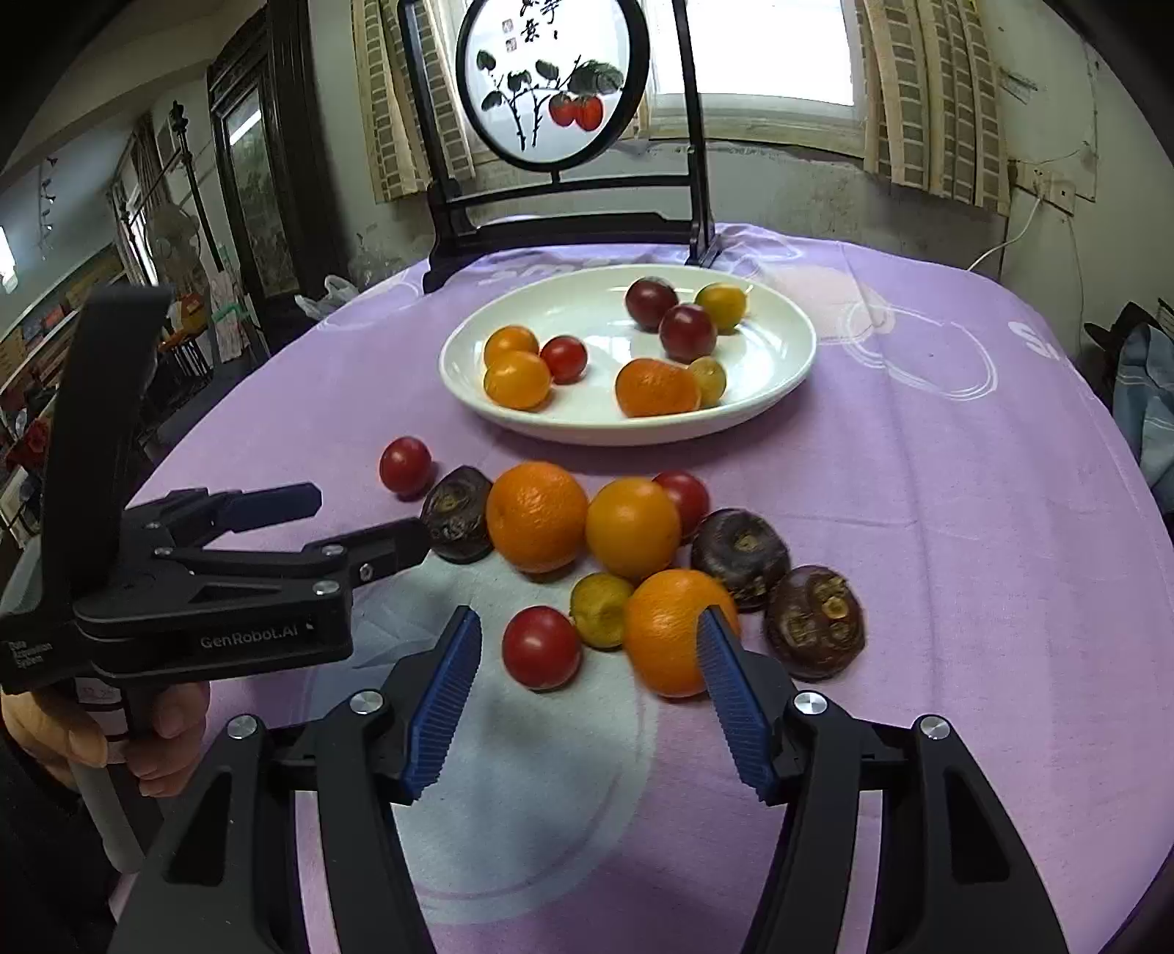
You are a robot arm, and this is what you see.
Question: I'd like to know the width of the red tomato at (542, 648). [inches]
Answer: 1.1 in

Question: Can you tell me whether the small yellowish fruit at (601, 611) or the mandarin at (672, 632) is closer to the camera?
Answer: the mandarin

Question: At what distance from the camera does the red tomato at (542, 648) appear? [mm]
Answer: 149 mm

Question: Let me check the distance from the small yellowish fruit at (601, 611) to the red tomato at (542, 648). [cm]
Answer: 2.5 cm

